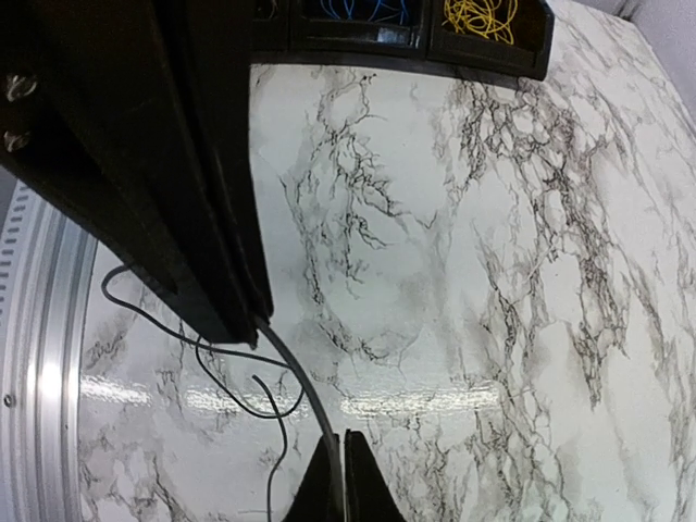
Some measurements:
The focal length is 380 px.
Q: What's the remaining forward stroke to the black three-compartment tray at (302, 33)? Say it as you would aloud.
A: Twenty-eight centimetres.
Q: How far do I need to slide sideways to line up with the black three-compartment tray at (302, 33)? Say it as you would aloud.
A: Left by three centimetres.
